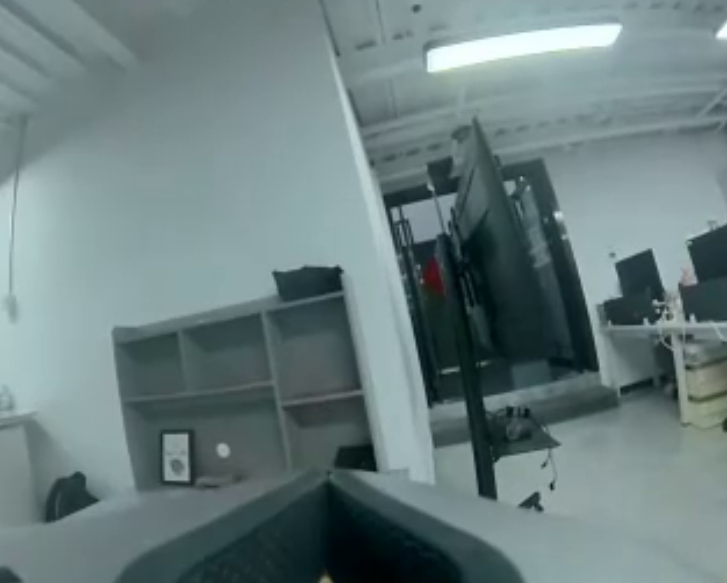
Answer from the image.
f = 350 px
Please estimate how far the point at (168, 231) lies from the point at (605, 423). Answer in m.

3.58

depth of the point at (605, 423)
Answer in m.

2.72

Would you say the point at (642, 372) is behind the point at (572, 458), depth-wise, from the camera's view? Return a boolean.

true

Verify: the point at (468, 70) has smaller depth from the camera than the point at (168, 231). Return a boolean.

false

